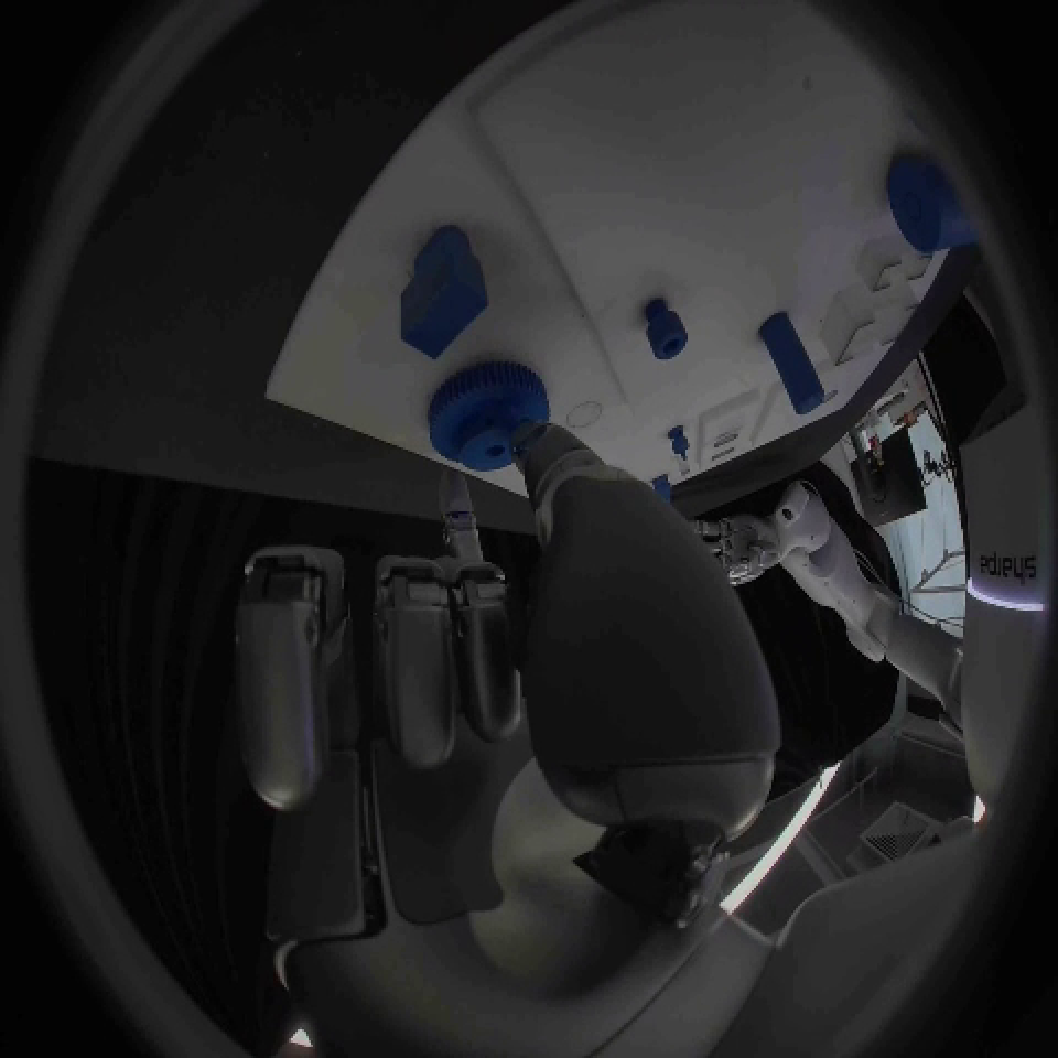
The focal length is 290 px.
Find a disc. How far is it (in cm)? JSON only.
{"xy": [488, 411], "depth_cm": 12.1}
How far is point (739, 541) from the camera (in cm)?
36.8
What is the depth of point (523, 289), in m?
0.090
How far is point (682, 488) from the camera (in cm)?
40.6
